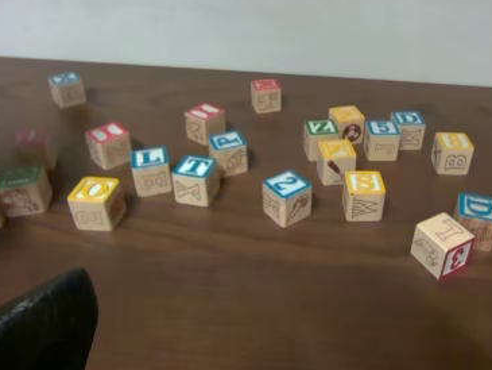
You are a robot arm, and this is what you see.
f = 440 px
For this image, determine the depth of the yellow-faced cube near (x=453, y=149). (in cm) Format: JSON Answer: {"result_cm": 40.5}
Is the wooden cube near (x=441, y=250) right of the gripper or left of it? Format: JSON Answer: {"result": "right"}
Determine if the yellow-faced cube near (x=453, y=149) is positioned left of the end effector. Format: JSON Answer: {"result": false}
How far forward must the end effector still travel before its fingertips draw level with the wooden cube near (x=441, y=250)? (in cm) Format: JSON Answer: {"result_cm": 17.4}
